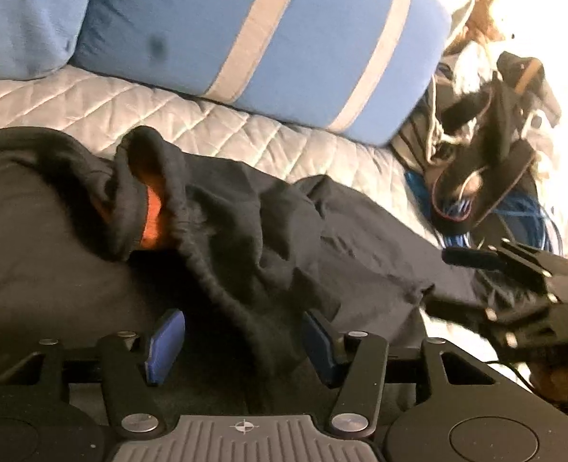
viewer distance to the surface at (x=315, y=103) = 498 millimetres
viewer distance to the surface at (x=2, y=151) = 189 millimetres
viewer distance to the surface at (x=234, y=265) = 239 millimetres
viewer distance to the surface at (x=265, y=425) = 61 millimetres
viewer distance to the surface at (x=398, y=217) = 549 millimetres
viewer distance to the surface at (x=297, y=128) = 518 millimetres
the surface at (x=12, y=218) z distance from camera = 179 millimetres
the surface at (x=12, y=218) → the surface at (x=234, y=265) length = 158 millimetres
